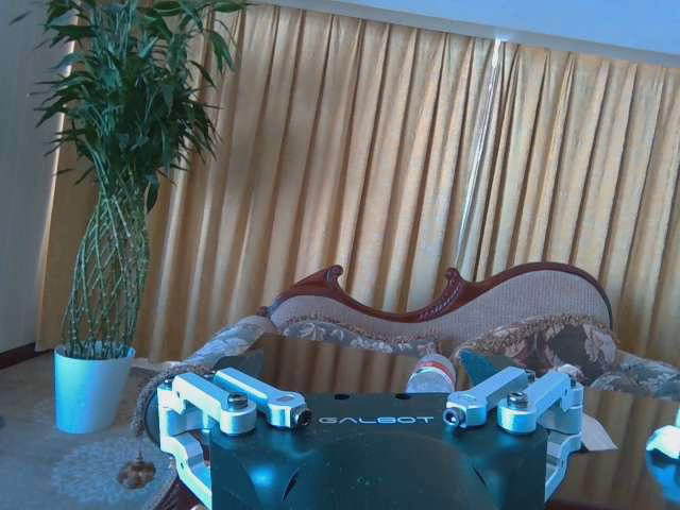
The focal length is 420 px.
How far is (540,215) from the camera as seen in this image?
257.4cm

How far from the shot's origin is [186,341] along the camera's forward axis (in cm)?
261.9

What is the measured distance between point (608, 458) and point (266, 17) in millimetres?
2753

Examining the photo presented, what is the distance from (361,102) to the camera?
2538mm

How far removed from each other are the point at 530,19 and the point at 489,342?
1.66 metres

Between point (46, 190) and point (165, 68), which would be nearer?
point (165, 68)

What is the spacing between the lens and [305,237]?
8.515ft

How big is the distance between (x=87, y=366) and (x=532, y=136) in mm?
2694

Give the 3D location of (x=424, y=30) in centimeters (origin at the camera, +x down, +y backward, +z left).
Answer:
(-138.9, -251.0, -50.1)

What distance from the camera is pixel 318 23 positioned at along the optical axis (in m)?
2.52

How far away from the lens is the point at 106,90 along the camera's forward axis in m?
1.73

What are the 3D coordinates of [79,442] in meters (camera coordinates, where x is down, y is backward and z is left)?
(0.780, -1.775, 1.121)

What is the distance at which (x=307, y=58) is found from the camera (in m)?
2.53

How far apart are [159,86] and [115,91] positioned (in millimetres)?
198

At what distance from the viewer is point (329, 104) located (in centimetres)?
254.4

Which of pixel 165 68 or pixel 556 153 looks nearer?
pixel 165 68

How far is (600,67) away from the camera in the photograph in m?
2.54

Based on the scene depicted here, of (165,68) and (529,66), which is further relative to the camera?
(529,66)

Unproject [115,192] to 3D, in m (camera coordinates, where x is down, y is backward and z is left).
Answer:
(-0.302, -1.861, 1.011)

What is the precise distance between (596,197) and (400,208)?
121.8cm

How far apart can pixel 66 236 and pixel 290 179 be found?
1.43 metres
